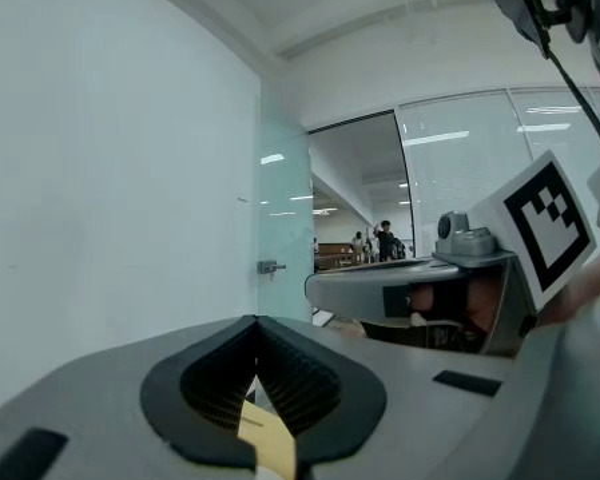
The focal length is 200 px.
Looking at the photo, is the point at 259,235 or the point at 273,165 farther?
the point at 273,165

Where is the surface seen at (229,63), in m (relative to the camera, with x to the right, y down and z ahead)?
(-0.418, -1.173, 0.988)

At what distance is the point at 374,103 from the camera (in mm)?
1642

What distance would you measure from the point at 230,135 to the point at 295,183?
0.72 m

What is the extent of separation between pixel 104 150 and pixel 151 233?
1.208 ft

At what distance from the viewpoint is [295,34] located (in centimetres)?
152.8

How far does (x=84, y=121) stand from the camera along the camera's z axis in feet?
1.22

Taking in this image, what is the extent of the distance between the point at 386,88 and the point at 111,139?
216.6cm

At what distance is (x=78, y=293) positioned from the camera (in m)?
0.41

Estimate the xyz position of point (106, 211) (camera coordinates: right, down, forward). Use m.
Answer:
(-0.661, -0.084, 0.493)

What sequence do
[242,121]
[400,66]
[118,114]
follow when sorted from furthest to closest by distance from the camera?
[400,66] > [242,121] > [118,114]

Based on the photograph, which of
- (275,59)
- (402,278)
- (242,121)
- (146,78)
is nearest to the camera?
(402,278)

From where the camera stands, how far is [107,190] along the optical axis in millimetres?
490

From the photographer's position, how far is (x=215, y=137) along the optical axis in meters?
0.94

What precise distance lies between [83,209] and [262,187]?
976mm

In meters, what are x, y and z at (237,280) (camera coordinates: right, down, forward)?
(-0.352, 0.236, 1.110)

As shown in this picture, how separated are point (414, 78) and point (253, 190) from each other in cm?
185.1

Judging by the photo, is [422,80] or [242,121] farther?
[422,80]

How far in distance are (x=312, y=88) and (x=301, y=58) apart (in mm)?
578

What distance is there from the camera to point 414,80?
148.5cm

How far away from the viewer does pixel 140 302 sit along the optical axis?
61.7cm

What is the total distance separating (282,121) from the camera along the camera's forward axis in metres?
1.48

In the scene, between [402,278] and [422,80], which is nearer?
[402,278]
